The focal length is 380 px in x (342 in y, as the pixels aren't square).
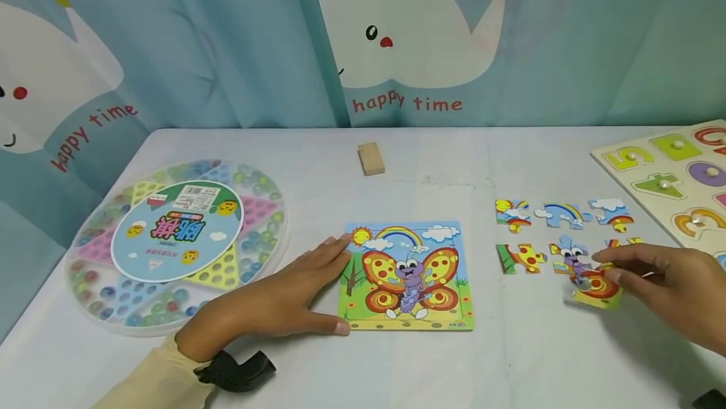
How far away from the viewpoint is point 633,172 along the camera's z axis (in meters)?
0.509

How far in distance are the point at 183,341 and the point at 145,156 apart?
410 mm

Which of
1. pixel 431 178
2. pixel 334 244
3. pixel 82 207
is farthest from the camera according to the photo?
pixel 82 207

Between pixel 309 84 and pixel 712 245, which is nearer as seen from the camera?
pixel 712 245

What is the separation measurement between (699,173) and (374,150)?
441 mm

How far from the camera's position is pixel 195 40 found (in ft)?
1.698

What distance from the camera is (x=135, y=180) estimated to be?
23.12 inches

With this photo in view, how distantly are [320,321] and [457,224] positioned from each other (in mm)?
211

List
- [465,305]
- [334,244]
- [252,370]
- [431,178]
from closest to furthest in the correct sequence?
[252,370], [465,305], [334,244], [431,178]

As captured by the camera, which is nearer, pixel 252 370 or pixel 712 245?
pixel 252 370

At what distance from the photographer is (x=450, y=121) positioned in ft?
1.985

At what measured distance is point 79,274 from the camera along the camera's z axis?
1.582 ft

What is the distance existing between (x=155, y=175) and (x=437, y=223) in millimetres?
431

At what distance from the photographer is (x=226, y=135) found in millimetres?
630

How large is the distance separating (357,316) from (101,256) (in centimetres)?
34.4

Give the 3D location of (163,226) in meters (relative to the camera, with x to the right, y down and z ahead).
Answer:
(-0.263, 0.032, 0.511)

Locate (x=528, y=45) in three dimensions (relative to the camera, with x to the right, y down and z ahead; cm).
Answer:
(21.1, -22.4, 46.4)

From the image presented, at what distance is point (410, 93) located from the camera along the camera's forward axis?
56.7 cm

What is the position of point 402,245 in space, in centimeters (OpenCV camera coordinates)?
(5.0, 5.6, 48.0)

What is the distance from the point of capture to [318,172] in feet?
1.859

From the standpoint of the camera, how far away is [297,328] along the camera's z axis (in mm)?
388

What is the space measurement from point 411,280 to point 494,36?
34.6 cm

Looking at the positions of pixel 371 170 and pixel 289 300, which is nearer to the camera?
pixel 289 300
